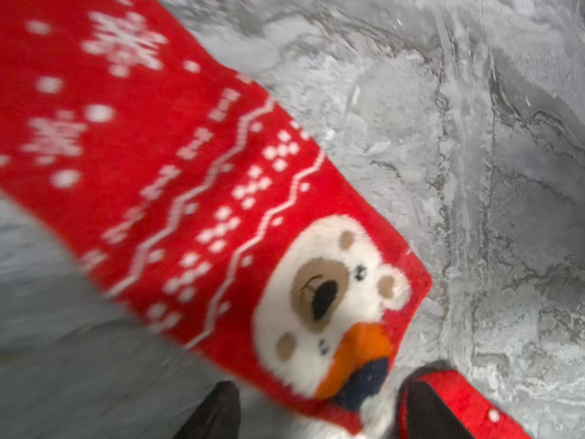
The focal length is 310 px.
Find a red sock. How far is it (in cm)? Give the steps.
Location: (43, 70)
Edges: (74, 254), (228, 68)
Size in pixels = sqrt((228 - 74)**2 + (254 - 68)**2) = 241 px
True size ~ 8.2 cm
Depth = focal length * true size / size in pixels = 310 * 8.2 / 241 = 10.5 cm
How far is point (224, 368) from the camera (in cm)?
10.8
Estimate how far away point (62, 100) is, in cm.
9.9
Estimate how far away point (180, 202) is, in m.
0.11
